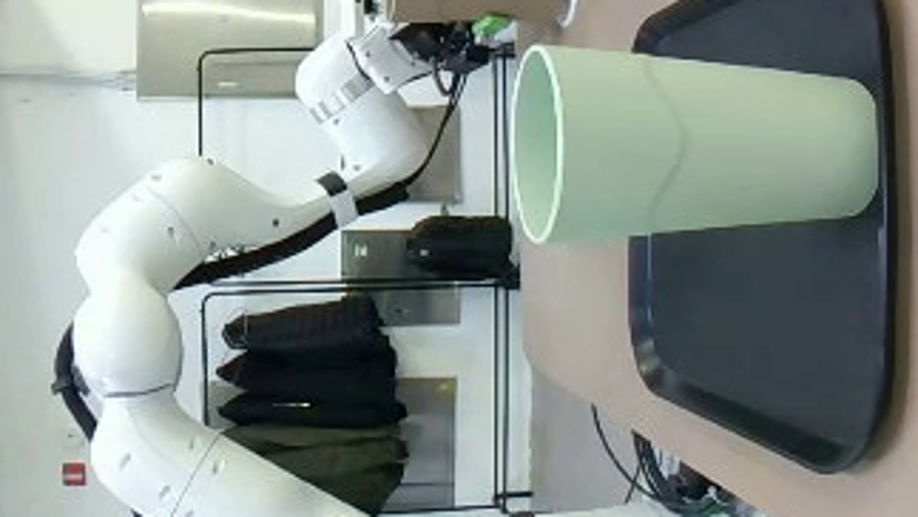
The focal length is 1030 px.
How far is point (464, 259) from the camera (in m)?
3.98
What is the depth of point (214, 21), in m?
4.46
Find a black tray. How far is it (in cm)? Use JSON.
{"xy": [760, 325], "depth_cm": 55.2}
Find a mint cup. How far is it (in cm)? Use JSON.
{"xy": [635, 143], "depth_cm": 39.9}
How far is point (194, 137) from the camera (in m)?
4.52
